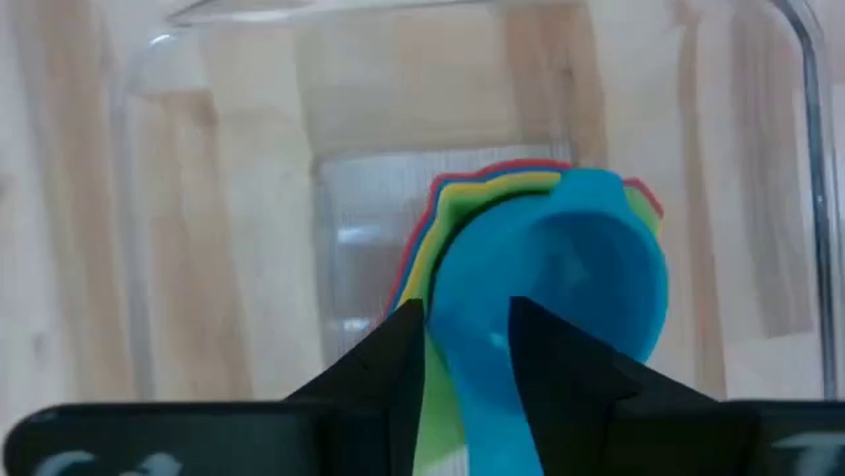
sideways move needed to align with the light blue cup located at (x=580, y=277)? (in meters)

right 0.03 m

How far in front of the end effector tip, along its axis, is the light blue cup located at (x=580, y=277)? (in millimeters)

about 11 mm

